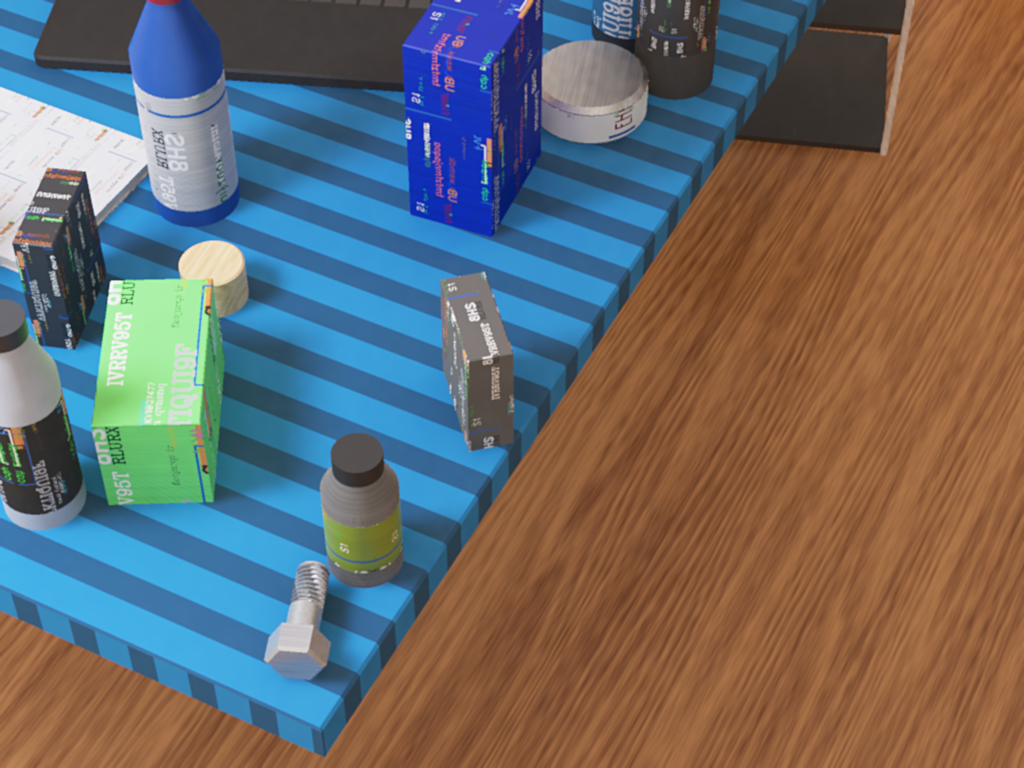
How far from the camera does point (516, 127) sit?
140.4 centimetres

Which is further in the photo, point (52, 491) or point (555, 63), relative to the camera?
point (555, 63)

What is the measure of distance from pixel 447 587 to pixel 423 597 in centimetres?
108.1

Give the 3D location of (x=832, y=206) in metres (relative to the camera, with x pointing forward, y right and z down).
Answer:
(2.742, 0.430, -0.238)

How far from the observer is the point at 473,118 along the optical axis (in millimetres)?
1350

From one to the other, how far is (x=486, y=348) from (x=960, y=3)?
2007mm

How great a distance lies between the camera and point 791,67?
292.6 centimetres

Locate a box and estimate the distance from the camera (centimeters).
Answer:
[472,109], 134.4 centimeters

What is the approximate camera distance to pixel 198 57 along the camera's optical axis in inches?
52.49

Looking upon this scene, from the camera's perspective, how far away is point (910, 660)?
7.369 ft

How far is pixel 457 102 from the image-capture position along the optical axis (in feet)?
4.41

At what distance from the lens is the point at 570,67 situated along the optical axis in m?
1.50

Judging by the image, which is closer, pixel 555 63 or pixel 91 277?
pixel 91 277

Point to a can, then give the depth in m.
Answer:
(592, 92), 1.476 m

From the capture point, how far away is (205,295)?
1.28 m

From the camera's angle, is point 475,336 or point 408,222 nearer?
point 475,336

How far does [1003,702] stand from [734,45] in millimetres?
951

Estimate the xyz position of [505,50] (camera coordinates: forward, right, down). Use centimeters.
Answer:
(133.2, -0.4, -21.7)

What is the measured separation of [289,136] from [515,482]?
98.2cm
